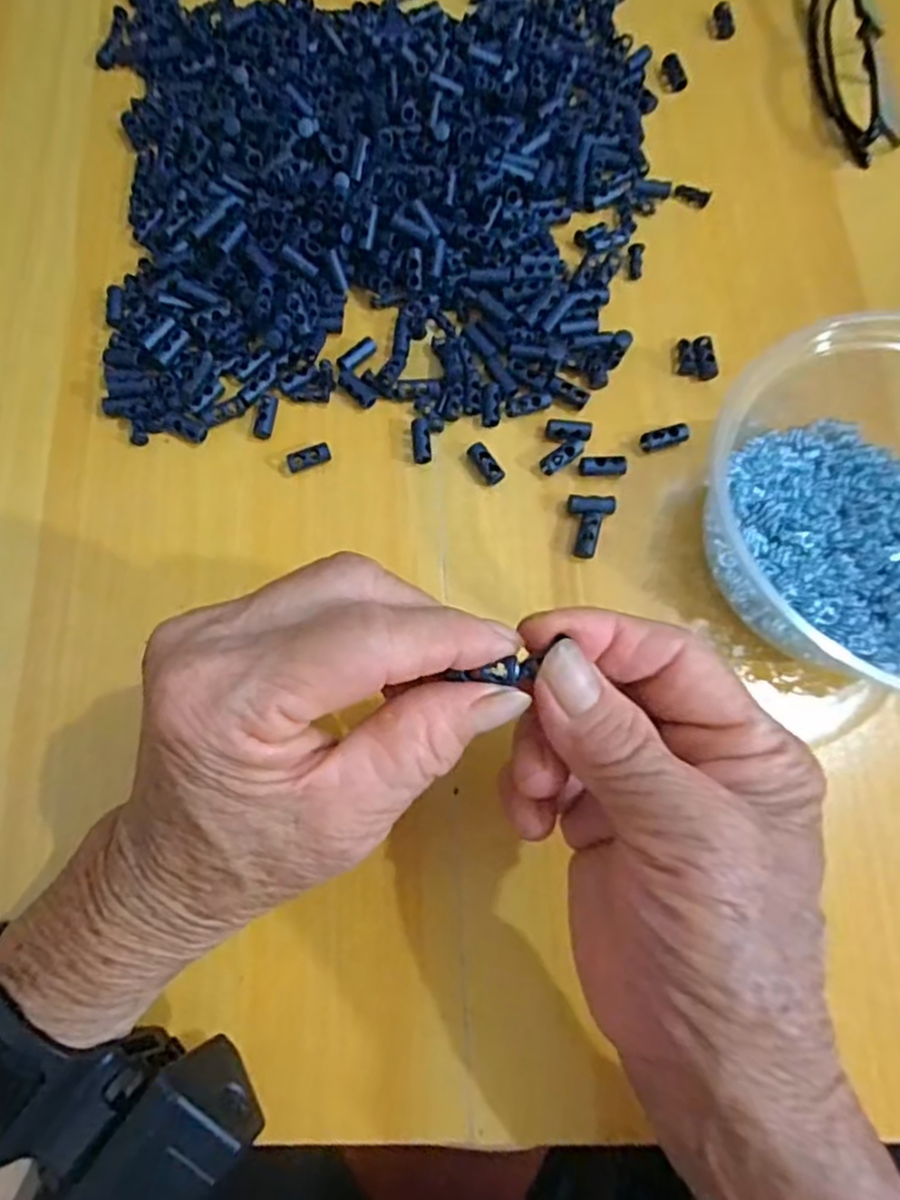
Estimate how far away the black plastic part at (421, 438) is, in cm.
29.1
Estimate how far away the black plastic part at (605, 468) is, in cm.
28.6
